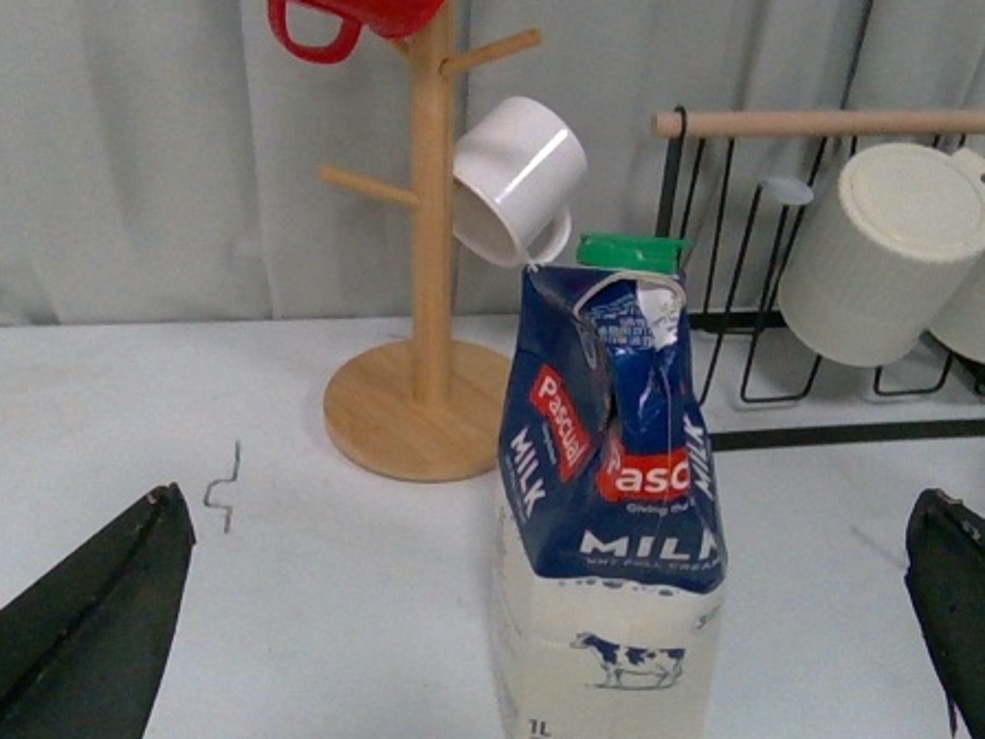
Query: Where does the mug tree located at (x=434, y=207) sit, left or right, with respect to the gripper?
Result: Left, judging by the image.
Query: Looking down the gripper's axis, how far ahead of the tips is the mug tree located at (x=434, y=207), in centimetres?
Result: 33.1 centimetres more.
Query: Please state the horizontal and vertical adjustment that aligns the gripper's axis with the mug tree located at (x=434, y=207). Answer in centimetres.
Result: It's 1.8 centimetres left and 10.7 centimetres down in the gripper's frame.
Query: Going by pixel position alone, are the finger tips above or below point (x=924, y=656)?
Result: The finger tips appear above point (x=924, y=656) in the image.
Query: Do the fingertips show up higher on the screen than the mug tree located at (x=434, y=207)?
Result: No.
